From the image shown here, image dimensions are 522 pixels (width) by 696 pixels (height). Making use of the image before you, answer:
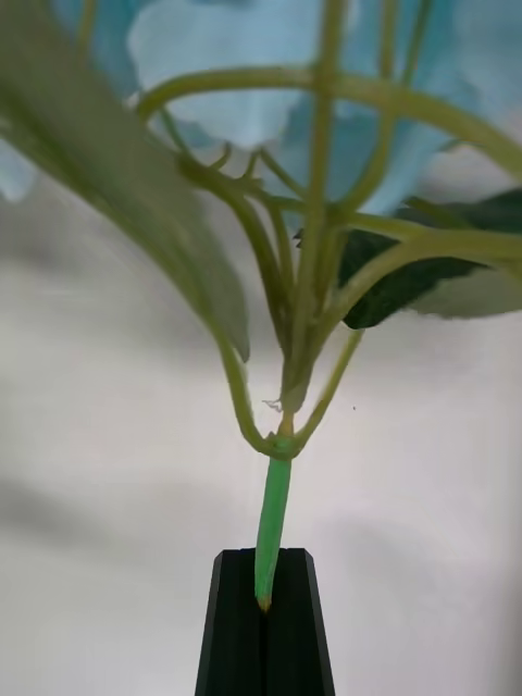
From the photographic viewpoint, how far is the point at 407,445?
14.7 cm

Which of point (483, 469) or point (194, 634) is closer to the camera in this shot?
point (483, 469)

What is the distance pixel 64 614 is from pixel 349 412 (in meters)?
0.159

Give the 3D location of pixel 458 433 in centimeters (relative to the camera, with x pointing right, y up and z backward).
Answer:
(6.8, -2.8, -14.3)

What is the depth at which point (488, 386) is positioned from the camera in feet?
0.453

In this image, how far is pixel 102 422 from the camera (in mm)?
163

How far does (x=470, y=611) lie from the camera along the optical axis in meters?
0.159

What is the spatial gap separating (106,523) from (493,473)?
0.486ft

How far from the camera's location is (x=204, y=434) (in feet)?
0.516

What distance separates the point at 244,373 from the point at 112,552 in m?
0.099

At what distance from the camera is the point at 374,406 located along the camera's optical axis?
145 millimetres

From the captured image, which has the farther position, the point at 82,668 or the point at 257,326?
the point at 82,668

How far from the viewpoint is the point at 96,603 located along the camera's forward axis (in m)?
0.185

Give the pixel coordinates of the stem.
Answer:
(272, 521)

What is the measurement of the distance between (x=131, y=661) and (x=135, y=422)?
0.118 m

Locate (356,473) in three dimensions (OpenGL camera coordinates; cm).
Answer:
(3.6, -4.4, -15.2)

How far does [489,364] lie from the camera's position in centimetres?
13.6
